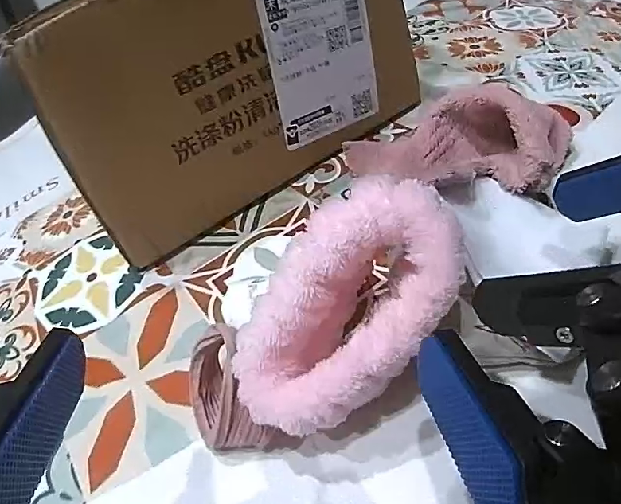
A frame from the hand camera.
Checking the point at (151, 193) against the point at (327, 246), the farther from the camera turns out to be the point at (151, 193).
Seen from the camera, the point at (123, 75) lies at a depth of 21cm.
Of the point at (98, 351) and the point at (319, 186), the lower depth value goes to the point at (98, 351).
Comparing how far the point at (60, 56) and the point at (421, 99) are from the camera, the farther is the point at (421, 99).
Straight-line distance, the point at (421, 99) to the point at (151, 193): 21cm.
